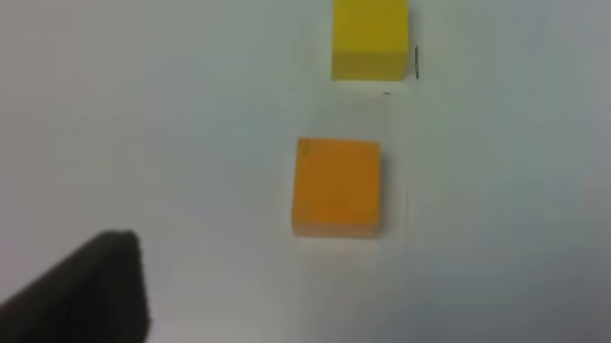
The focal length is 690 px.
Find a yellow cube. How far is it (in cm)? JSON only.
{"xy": [371, 11], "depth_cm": 36.1}
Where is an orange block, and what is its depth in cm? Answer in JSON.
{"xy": [337, 171], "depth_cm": 32.4}
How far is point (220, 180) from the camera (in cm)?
35.7
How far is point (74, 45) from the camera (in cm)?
38.2
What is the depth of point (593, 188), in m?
0.37
